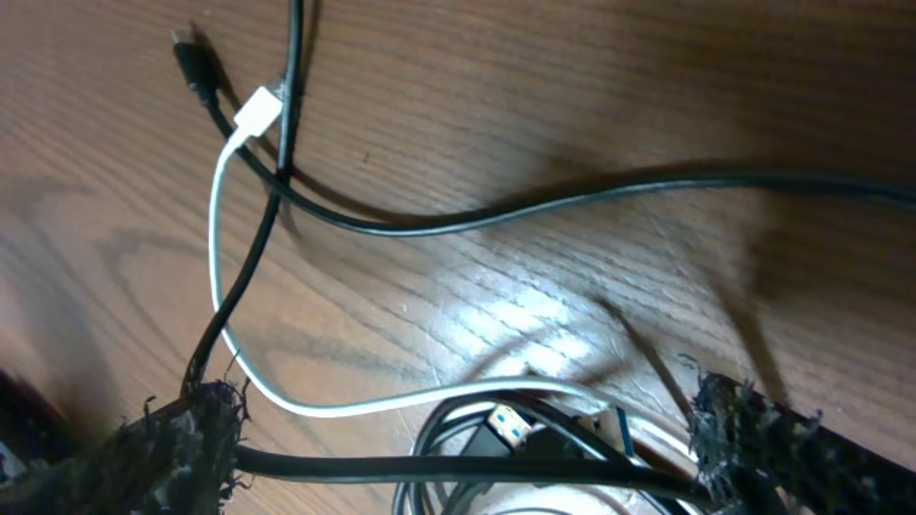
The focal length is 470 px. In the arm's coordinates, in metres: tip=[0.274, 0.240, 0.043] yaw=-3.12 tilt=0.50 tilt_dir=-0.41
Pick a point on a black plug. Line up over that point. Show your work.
Black plug: pixel (198, 69)
Spot straight below the gripper: (535, 331)
Gap right in the image ~ -0.131 m
Gap up in the image ~ 0.084 m
Image right, in the arm's axes = (cos(yaw), sin(yaw)) = (cos(-3.12), sin(-3.12)) = (-1.000, -0.022)
Image up, in the arm's axes = (-sin(yaw), cos(yaw)) = (0.022, -1.000)
Move = gap right * image right + gap up * image up = -0.131 * (-1.000, -0.022) + 0.084 * (0.022, -1.000) = (0.133, -0.081) m
Target = tip + move = (0.274, 0.240) + (0.133, -0.081) = (0.407, 0.159) m
Distance to move = sqrt(0.133**2 + (-0.081)**2) = 0.156 m
Lined up already (within 0.02 m)? 0.156 >= 0.02, so no
